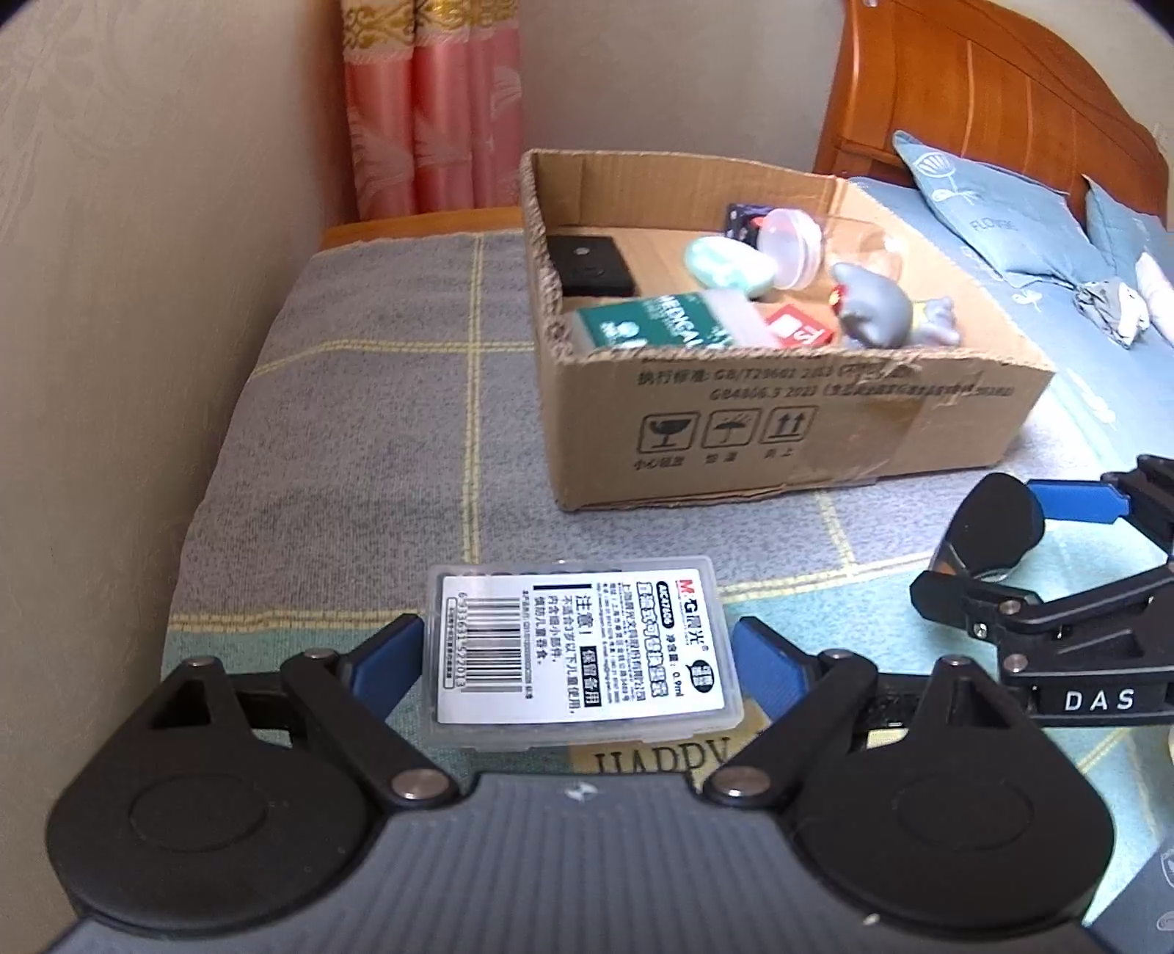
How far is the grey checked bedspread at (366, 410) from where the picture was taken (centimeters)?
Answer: around 24.7 centimeters
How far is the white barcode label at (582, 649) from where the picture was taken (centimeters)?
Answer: around 14.1 centimeters
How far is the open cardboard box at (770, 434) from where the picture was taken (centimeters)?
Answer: around 19.7 centimeters
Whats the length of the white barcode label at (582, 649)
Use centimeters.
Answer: around 7.4 centimeters
